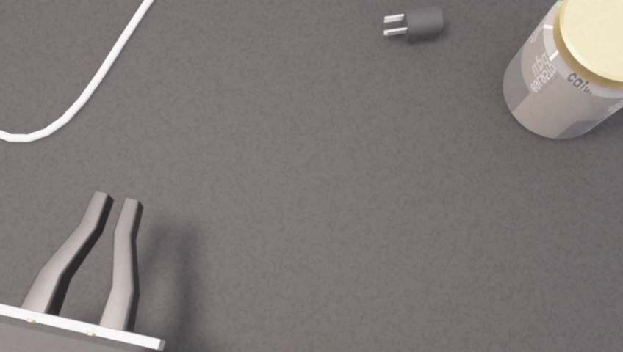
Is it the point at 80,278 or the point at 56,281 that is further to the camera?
the point at 80,278

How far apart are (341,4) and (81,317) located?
0.334 m

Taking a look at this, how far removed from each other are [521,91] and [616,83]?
0.078 meters

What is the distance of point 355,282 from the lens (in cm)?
42.6

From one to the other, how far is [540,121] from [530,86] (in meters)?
0.034

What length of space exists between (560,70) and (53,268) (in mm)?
349

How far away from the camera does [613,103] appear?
382 mm

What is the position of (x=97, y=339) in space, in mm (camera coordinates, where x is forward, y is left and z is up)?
(302, 116, -89)

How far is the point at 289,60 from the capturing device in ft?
1.562

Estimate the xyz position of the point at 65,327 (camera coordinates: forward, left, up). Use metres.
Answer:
(0.319, 0.141, -0.087)

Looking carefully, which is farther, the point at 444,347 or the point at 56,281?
the point at 444,347

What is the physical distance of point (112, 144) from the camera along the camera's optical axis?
45.4cm

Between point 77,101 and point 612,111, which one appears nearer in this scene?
point 612,111

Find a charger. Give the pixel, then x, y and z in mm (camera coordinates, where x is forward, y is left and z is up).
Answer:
[418, 23], at (458, -88, 125)

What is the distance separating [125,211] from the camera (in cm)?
34.6

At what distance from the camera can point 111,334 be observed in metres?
0.320

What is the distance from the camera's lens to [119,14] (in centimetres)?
48.7

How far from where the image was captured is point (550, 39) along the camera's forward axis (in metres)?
0.381
